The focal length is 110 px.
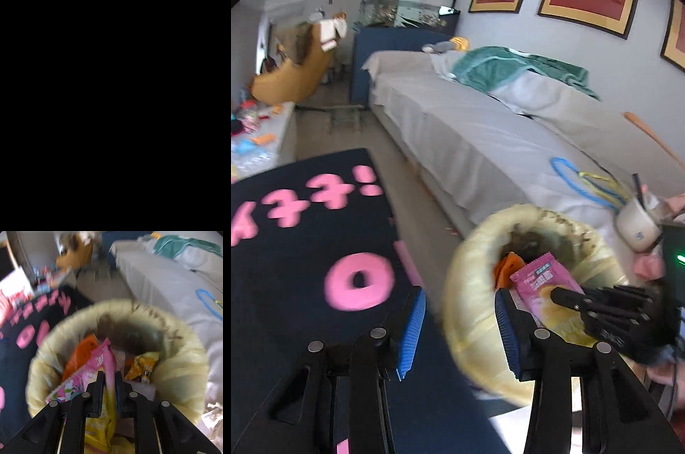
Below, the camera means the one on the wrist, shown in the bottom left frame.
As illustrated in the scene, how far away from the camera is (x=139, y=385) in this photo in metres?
0.114

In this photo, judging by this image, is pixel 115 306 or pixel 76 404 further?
pixel 115 306

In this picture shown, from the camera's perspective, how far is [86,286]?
1.421 metres

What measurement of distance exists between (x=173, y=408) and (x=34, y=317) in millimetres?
327

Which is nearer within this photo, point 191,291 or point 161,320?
point 161,320

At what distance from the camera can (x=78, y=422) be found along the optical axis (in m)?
0.049

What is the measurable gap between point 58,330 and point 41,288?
0.892 meters

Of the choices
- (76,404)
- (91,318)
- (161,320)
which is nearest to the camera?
(76,404)

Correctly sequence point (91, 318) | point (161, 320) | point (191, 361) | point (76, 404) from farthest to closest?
point (91, 318), point (161, 320), point (191, 361), point (76, 404)

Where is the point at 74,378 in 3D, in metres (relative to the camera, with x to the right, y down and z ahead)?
(-0.042, 0.041, 0.113)

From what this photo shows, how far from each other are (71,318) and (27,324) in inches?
6.45

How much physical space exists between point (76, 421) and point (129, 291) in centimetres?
130.8

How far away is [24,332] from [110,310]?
0.739 ft

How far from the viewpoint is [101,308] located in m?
0.165

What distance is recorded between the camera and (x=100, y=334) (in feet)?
0.564

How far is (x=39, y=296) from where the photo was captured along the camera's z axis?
0.304 m

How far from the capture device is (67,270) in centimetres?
101.5

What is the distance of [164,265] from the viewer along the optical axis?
1.923 ft

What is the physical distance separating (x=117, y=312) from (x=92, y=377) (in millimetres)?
101

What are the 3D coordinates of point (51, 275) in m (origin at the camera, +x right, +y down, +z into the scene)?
(-0.629, -0.729, 0.825)

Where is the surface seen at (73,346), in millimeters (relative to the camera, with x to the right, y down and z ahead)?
(-60, 6, 158)

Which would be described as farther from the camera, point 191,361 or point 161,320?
point 161,320

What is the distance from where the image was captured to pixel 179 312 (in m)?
0.287
